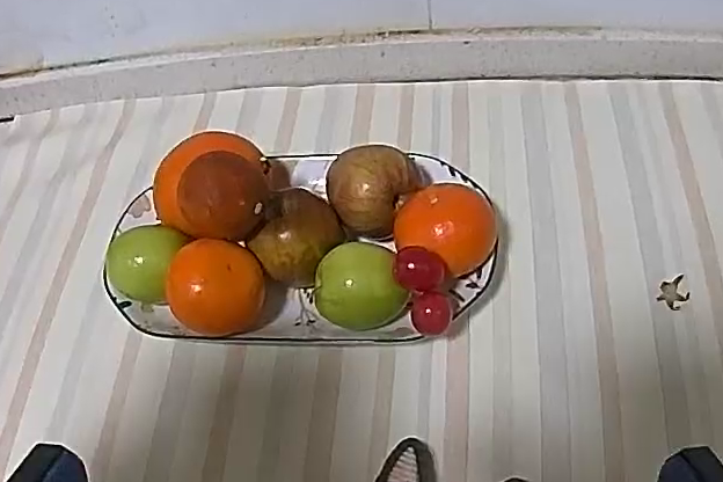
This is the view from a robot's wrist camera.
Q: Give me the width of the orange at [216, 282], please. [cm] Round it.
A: 6 centimetres
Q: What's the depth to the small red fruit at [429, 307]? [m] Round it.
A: 0.42 metres
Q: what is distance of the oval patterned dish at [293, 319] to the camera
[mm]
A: 473 millimetres
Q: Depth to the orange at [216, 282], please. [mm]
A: 428 millimetres
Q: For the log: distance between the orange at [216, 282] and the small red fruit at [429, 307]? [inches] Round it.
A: 5 inches
